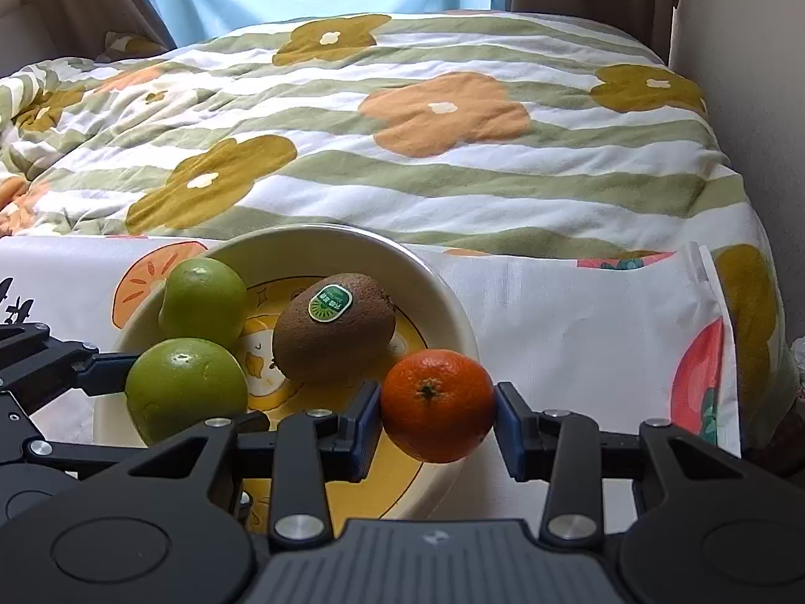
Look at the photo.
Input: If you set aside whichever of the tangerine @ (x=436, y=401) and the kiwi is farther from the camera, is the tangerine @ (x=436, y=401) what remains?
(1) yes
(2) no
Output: 1
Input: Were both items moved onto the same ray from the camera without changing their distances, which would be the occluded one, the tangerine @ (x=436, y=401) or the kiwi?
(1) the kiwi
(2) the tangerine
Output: 1
